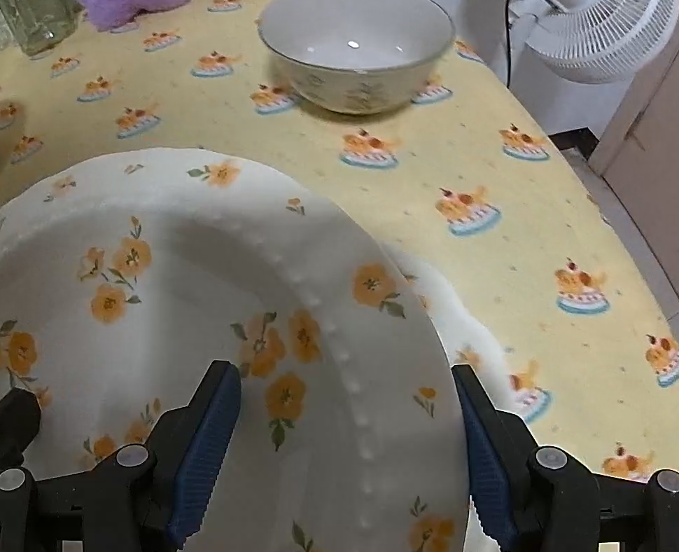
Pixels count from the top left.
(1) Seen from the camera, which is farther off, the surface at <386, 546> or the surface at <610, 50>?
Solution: surface at <610, 50>
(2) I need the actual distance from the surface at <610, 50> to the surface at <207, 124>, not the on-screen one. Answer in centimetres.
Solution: 50.3
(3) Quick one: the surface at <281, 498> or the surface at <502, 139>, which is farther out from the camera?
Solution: surface at <502, 139>
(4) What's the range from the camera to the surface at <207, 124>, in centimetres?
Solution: 29.6
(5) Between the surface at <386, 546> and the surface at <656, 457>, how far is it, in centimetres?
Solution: 21.0
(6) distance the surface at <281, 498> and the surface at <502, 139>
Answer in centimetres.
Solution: 27.6
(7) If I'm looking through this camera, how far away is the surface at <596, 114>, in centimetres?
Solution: 108.0
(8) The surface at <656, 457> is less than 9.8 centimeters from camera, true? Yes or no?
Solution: No.
